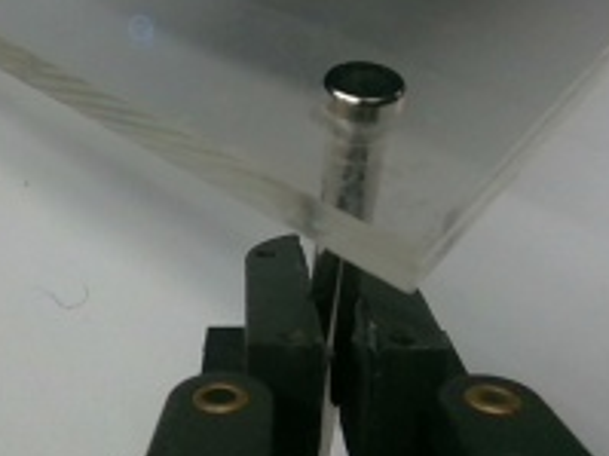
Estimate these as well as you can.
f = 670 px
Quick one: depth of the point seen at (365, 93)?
7.5 cm

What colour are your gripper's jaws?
Black or very dark grey

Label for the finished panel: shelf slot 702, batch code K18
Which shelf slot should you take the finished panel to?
Shelf slot 702

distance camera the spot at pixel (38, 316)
16.8 cm

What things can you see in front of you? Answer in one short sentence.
I can see a clear plastic panel, a shiny metal piece with a round cap, my gripper's jaws and a pale surface with a hair on it.

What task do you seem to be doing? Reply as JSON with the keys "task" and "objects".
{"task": "fitting or handling a round-capped metal piece at the corner of a clear panel", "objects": ["round-capped metal piece", "clear panel"]}

